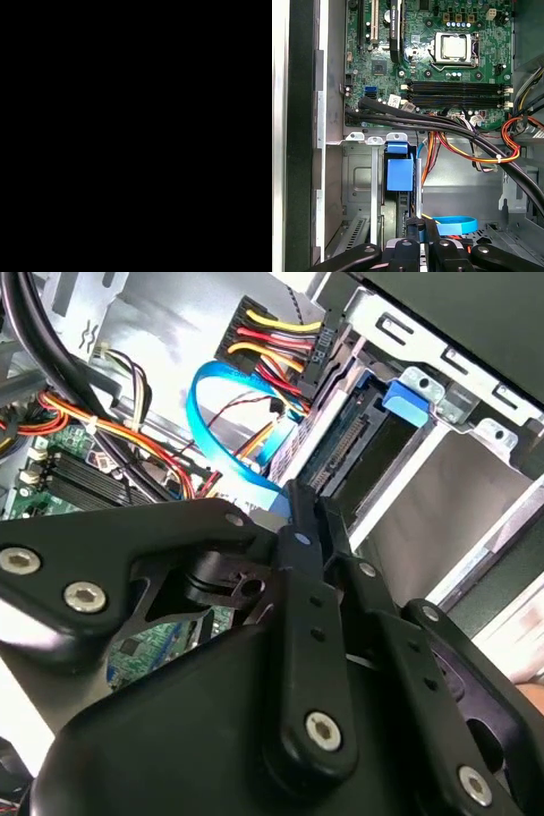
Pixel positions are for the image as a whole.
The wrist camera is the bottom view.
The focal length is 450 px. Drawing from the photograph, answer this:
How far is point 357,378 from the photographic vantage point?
0.172 metres

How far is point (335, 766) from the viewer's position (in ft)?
0.198

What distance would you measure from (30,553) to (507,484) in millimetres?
198

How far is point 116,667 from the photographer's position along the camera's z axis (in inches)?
16.94

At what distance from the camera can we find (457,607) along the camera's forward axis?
18.7 cm

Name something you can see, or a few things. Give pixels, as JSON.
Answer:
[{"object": "blue flat cable", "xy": [200, 422]}]

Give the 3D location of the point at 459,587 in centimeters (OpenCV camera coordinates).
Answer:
(7.8, 1.8, 18.7)

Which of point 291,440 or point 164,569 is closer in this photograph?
point 164,569

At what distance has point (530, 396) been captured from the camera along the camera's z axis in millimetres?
147

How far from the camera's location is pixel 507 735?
0.093 meters

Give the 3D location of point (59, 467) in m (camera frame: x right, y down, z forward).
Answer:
(-0.154, -0.056, 0.324)

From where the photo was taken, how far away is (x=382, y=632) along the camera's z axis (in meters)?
0.097

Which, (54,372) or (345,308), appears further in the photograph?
(54,372)

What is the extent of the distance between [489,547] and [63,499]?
0.294 m

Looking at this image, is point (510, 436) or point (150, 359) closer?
point (510, 436)

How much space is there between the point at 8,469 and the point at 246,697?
1.136ft

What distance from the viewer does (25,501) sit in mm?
347

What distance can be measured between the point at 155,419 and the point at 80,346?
8.4 cm
